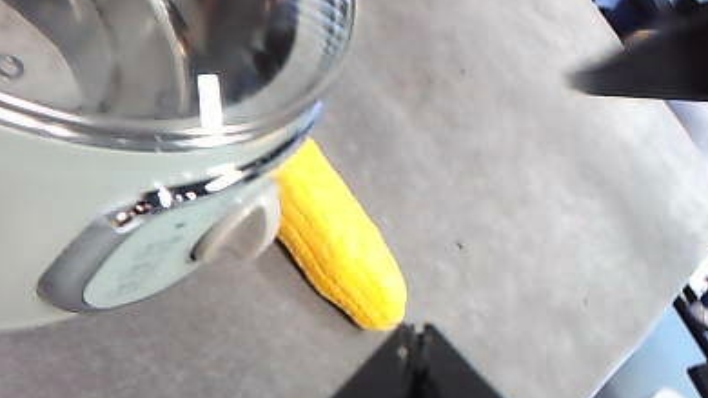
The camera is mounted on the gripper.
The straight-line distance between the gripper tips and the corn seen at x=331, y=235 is 28.5 centimeters.
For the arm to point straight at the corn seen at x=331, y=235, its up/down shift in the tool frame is 9.7 centimeters down.
